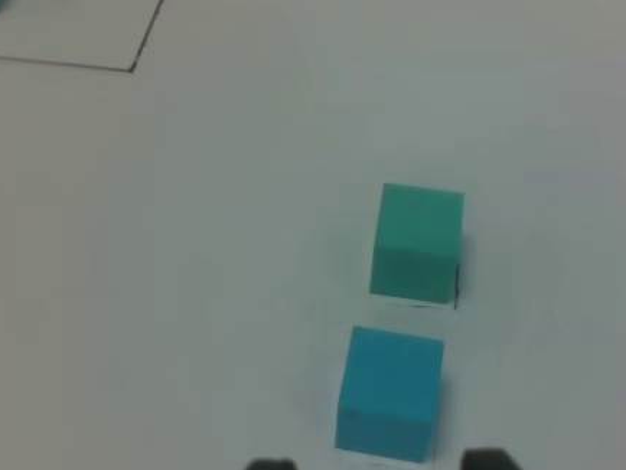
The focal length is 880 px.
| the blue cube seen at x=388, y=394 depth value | 363 mm |
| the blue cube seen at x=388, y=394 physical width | 41 mm |
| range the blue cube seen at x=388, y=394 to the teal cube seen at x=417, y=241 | 84 mm |
